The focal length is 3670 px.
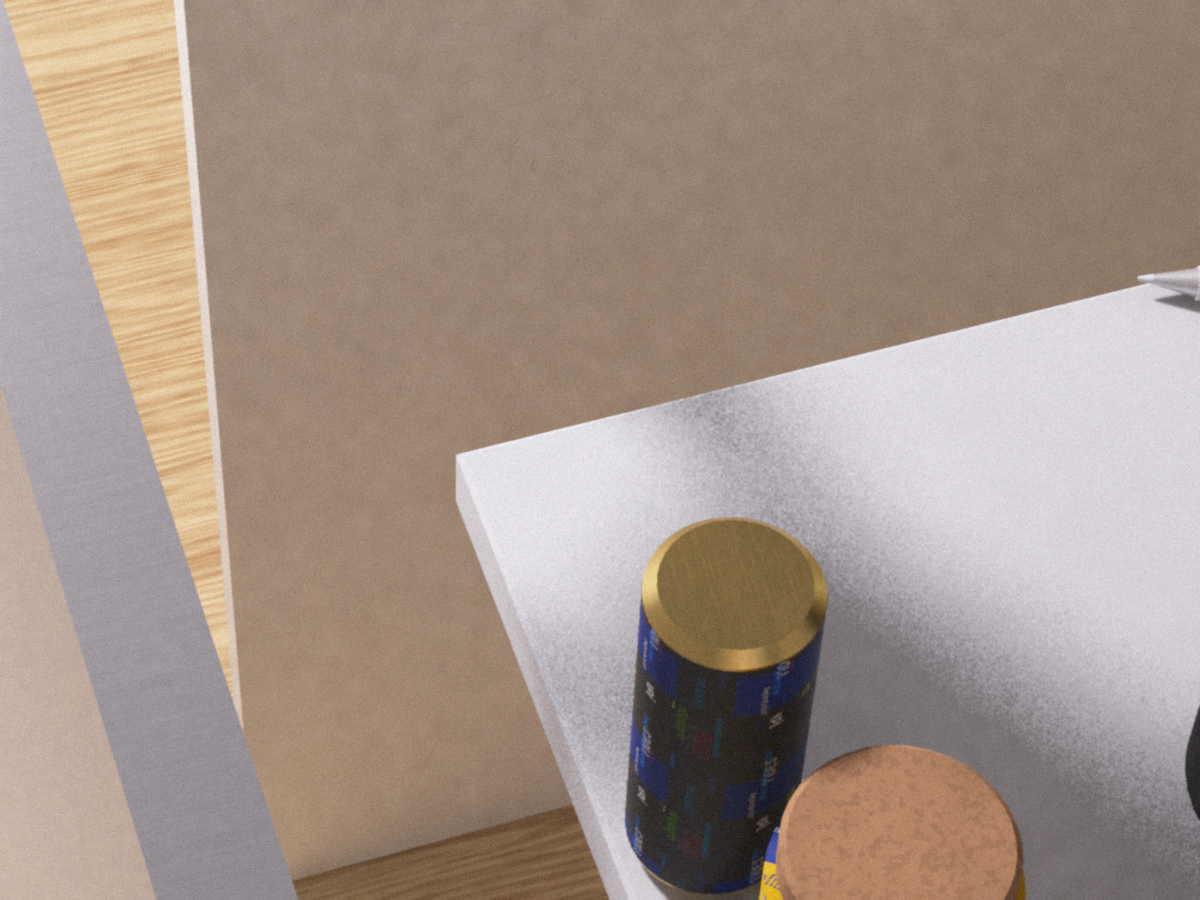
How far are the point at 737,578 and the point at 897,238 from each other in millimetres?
802

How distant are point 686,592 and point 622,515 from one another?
0.183m

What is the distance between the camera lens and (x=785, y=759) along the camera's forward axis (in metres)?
1.081

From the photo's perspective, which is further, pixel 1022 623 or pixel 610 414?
pixel 610 414

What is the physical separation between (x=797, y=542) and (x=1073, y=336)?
0.253m

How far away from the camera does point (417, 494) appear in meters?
1.864

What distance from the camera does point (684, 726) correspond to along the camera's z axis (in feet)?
3.477

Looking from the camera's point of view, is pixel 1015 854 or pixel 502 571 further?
pixel 502 571

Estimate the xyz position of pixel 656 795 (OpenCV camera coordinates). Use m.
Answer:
(0.017, 0.103, 1.099)

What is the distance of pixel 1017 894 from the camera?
1028 mm

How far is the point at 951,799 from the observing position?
3.365 ft

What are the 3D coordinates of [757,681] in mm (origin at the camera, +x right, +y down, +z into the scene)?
(44, 65, 1036)

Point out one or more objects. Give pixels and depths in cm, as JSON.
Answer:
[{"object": "can", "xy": [721, 700], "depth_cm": 104.3}]

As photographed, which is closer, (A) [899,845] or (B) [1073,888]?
(A) [899,845]

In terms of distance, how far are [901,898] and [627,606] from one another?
219mm

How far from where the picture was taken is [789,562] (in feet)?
3.439

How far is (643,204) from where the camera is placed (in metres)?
1.739

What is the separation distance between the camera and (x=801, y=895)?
1006mm
